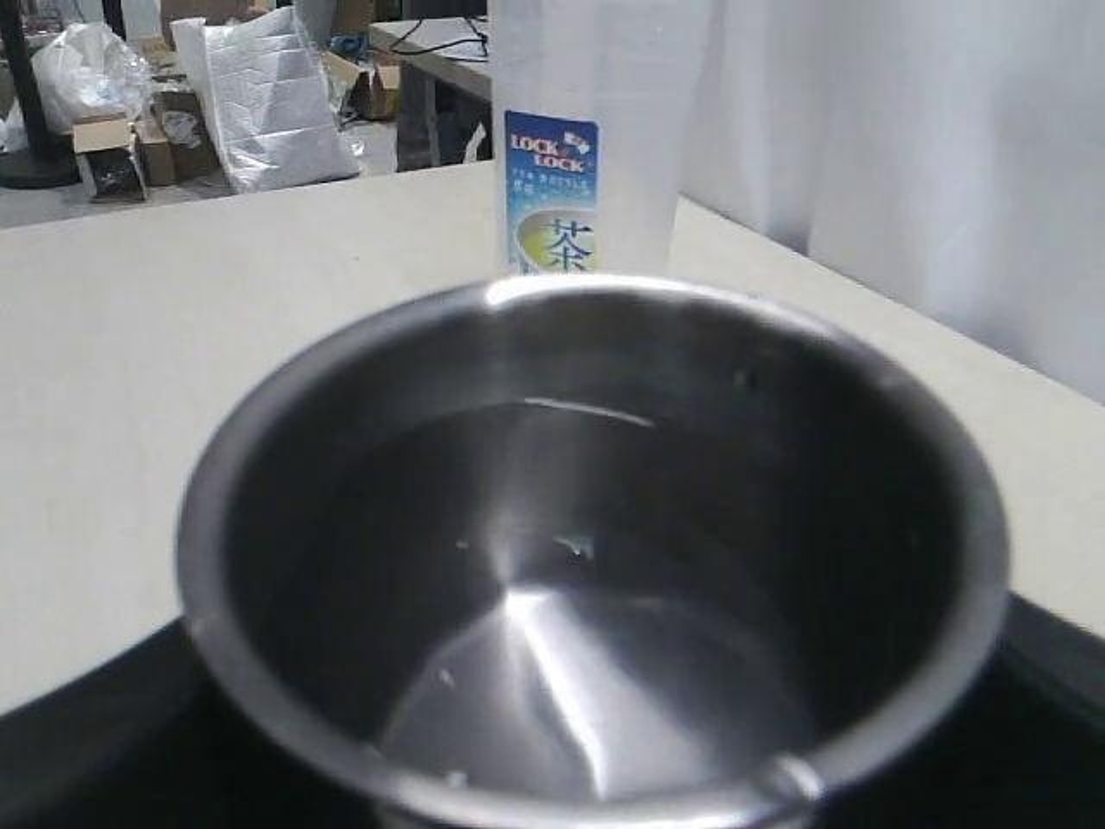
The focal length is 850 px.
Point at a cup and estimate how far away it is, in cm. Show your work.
Pixel: (594, 140)
Edges: (496, 137), (682, 137)
Apparent size = 682 - 496 = 186 px
Physical size ≈ 7.1 cm
Depth = focal length · physical size / apparent size = 850 · 7.1 / 186 = 32.4 cm
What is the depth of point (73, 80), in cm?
313.3
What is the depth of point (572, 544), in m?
0.141
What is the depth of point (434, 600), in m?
0.132
